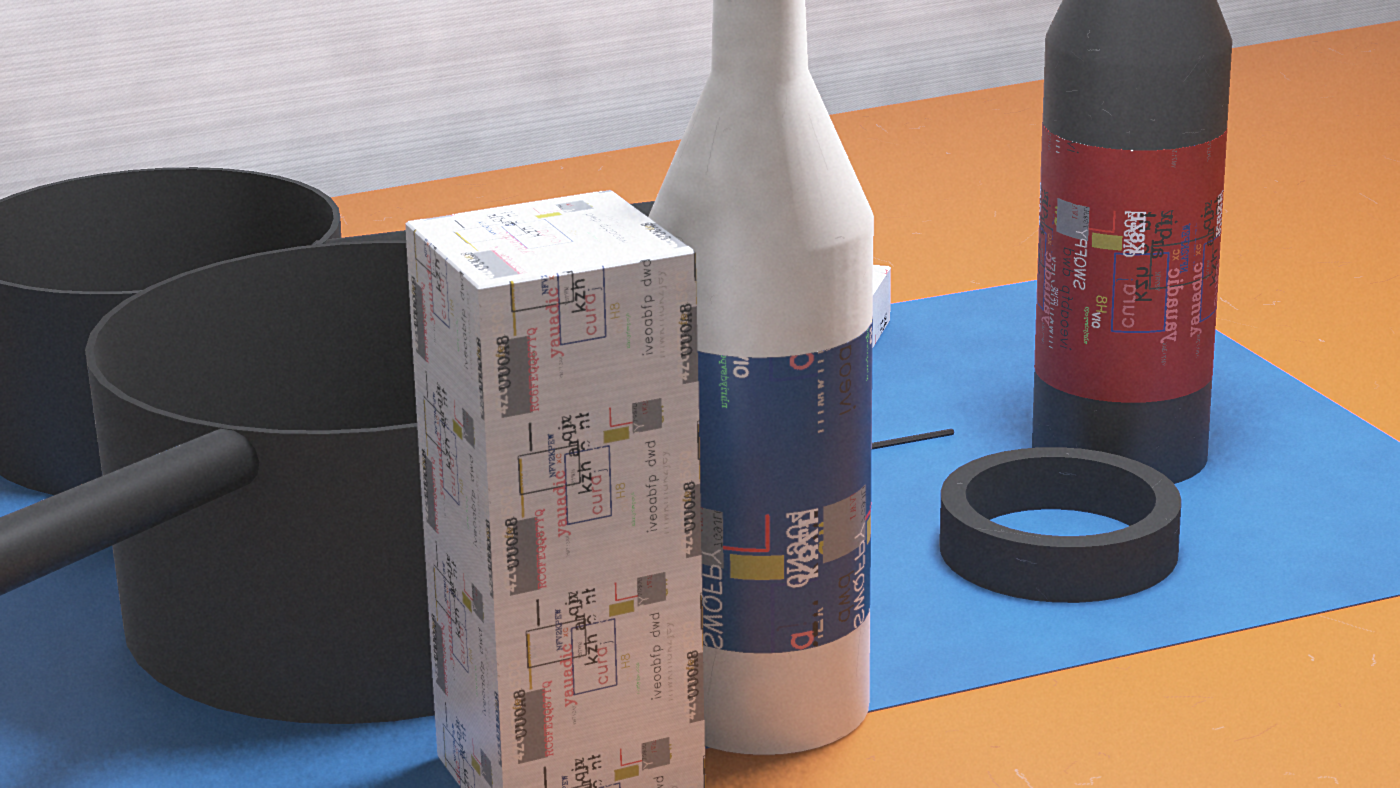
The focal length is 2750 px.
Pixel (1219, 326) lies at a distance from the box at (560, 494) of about 56.1 cm.
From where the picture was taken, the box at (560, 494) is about 87.1 cm away.
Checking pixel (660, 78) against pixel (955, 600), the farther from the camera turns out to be pixel (660, 78).
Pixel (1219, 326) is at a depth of 134.1 cm.
